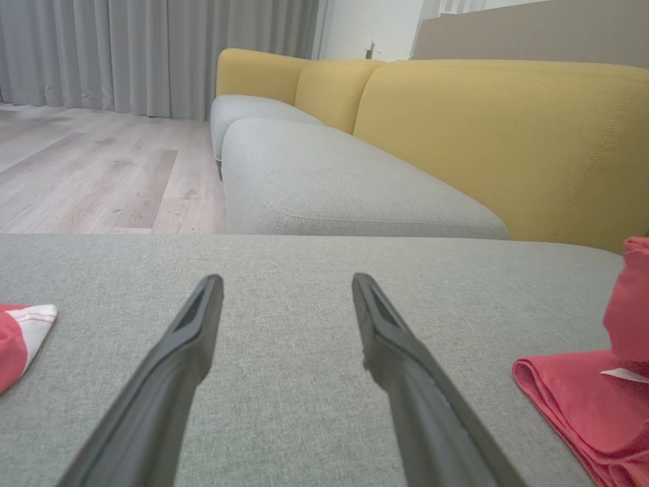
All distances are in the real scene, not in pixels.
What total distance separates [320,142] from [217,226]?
488 millimetres

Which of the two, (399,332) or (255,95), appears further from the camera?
(255,95)

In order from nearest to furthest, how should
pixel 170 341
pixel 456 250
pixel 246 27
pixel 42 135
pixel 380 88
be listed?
1. pixel 170 341
2. pixel 456 250
3. pixel 380 88
4. pixel 42 135
5. pixel 246 27

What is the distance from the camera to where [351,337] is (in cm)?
24.2

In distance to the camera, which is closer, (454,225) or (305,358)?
(305,358)

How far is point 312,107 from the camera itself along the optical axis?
2.196 m

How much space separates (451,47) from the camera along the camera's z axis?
4.980 ft

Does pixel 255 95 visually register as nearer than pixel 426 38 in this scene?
No

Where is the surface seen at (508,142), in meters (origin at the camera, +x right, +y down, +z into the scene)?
(0.432, -0.238, 0.834)

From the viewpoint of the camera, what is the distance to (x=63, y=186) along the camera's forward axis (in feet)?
4.192

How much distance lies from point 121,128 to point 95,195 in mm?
1506

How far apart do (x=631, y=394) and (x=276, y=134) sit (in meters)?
1.043

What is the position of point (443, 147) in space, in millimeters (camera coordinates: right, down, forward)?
(353, -284, 1040)

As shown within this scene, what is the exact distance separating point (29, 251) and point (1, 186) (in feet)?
4.537

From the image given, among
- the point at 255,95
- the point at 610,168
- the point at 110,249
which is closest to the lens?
the point at 110,249

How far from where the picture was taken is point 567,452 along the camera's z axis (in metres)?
0.195

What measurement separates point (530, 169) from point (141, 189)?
142.1 centimetres

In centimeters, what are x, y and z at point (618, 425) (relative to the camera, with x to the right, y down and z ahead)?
(17.0, 10.5, 19.7)

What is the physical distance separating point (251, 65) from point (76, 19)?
1.724 m

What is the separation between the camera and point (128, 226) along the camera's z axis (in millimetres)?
1080

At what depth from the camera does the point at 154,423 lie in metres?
0.057

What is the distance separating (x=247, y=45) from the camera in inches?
124.73

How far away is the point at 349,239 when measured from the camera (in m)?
0.435
